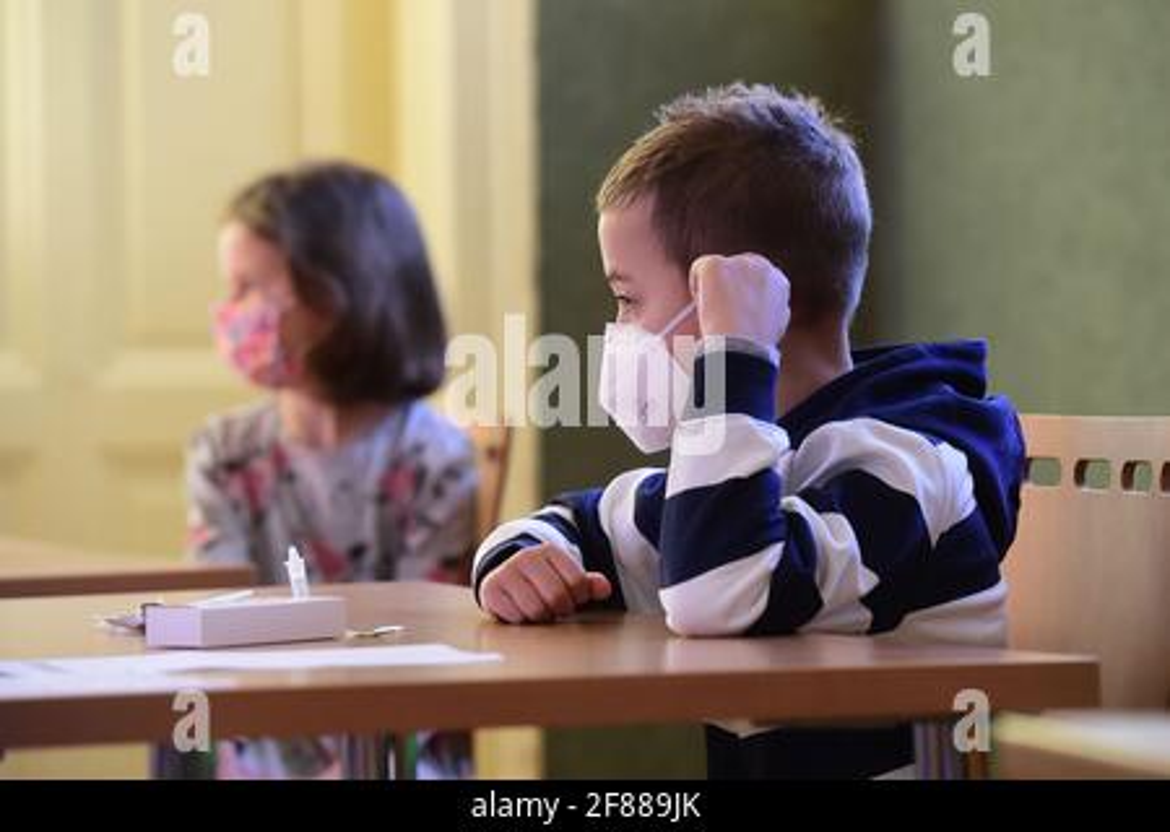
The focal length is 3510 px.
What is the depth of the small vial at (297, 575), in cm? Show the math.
Endpoints: (291, 545), (301, 598)
True span ≈ 3.1 cm
Apparent span = sqrt((301 - 291)^2 + (598 - 545)^2) = 54 px
Depth = focal length * true span / apparent span = 3510 * 3.1 / 54 = 201.5 cm
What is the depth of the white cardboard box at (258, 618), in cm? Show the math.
Endpoints: (144, 629), (346, 614)
True span ≈ 11.3 cm
Apparent span = sqrt((346 - 144)^2 + (629 - 614)^2) = 203 px
Depth = focal length * true span / apparent span = 3510 * 11.3 / 203 = 195.4 cm
